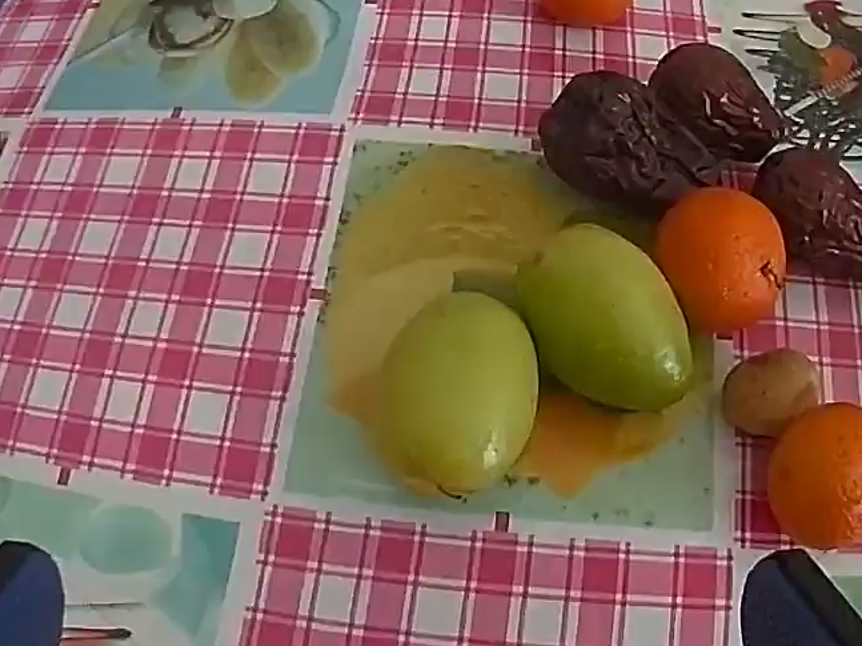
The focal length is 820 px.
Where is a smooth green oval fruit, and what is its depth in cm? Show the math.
Position in the image: (458, 372)
Edge pixels: (427, 485), (490, 297)
Apparent size = √((490 - 427)² + (485 - 297)²) = 198 px
Real size ≈ 4.6 cm
Distance from the camera = focal length · real size / apparent size = 820 · 4.6 / 198 = 19.1 cm
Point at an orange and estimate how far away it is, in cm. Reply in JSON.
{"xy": [717, 245], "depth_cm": 19.1}
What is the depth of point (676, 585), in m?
0.184
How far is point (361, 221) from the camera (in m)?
0.239
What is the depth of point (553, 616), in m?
0.184
